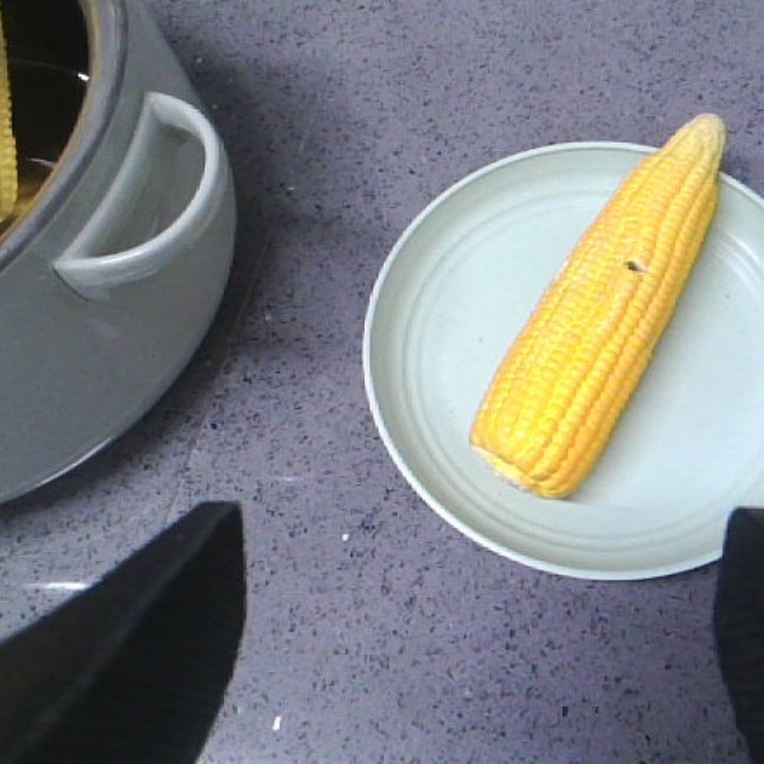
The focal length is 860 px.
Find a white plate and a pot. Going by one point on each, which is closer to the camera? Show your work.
White plate: at (728, 424), depth ≈ 35.6 cm
Pot: at (65, 332), depth ≈ 28.7 cm
Comparison: 28.7 < 35.6
Closer: pot
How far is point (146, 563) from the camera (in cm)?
9.7
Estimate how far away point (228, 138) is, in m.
0.440
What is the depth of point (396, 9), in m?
0.474
